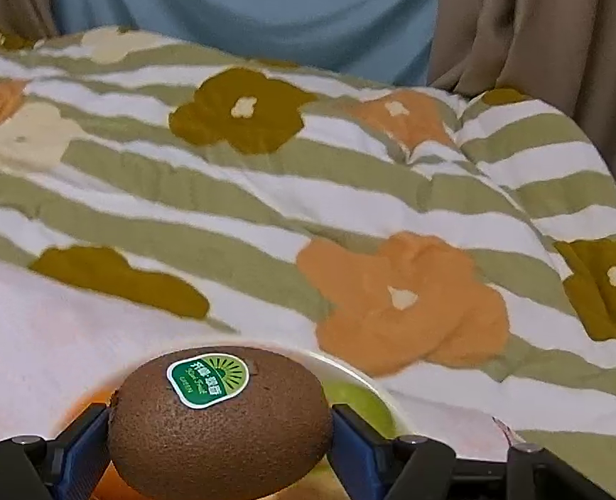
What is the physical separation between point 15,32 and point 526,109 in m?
1.407

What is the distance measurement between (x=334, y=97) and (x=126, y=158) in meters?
0.434

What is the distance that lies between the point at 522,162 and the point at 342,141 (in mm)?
363

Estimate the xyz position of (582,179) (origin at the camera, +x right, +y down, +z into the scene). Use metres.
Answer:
(0.497, -0.132, 0.860)

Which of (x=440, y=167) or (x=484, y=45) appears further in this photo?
(x=484, y=45)

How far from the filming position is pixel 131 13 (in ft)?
4.623

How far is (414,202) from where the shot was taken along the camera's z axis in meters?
0.761

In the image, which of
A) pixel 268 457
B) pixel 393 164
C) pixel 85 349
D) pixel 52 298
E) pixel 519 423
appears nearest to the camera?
pixel 268 457

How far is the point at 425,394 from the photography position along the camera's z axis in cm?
55.3

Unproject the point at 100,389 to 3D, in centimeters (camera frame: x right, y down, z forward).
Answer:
(-10.3, 7.0, 24.5)

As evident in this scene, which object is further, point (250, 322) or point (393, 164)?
point (393, 164)

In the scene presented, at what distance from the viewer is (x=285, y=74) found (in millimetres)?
1084

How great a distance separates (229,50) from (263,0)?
178 mm

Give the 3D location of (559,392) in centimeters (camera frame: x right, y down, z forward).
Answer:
(29.1, 15.2, 54.0)

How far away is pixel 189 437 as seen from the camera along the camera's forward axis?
0.369 feet

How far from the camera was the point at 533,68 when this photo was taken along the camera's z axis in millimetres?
1020

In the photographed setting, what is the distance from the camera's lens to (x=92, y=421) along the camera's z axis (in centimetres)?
11.5

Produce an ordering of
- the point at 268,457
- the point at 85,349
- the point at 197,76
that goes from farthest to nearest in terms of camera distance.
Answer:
the point at 197,76, the point at 85,349, the point at 268,457

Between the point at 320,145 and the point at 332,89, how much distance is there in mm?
345

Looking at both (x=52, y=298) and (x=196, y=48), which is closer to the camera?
(x=52, y=298)

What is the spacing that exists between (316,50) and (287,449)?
1397 millimetres

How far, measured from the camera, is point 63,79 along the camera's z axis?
101.8 centimetres

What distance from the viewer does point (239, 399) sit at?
119mm
